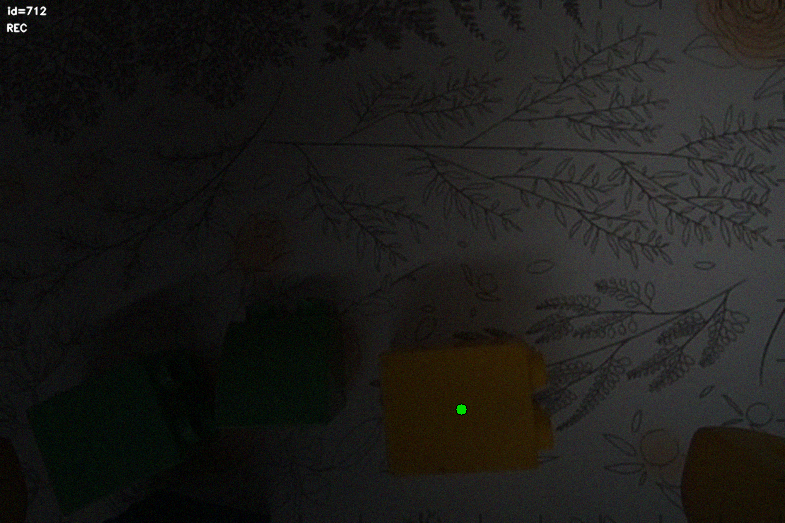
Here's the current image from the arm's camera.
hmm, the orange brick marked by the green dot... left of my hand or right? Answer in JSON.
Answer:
{"answer": "right"}
